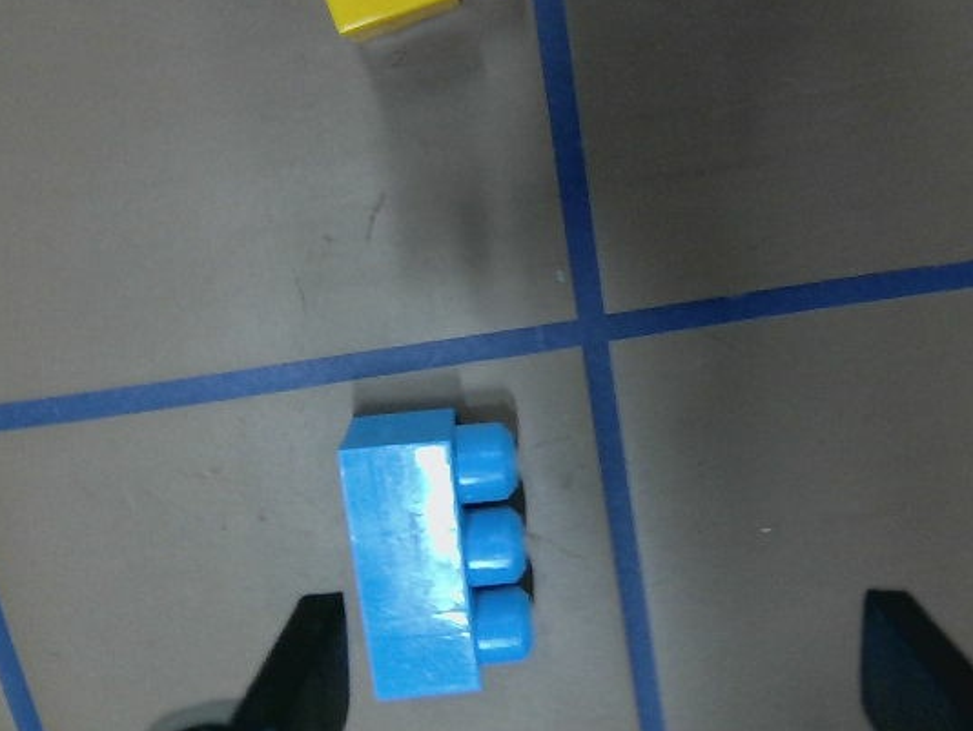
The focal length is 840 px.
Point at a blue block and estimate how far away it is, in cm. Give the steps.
Location: (438, 553)
Endpoints: (422, 410), (450, 692)
Span in pixels = √((450 - 422)² + (692 - 410)²) = 283 px
Physical span ≈ 9.6 cm
Depth = focal length × physical span / span in pixels = 840 × 9.6 / 283 = 28.5 cm
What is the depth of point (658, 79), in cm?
27.5
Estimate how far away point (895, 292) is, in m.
0.295
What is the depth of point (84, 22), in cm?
26.2
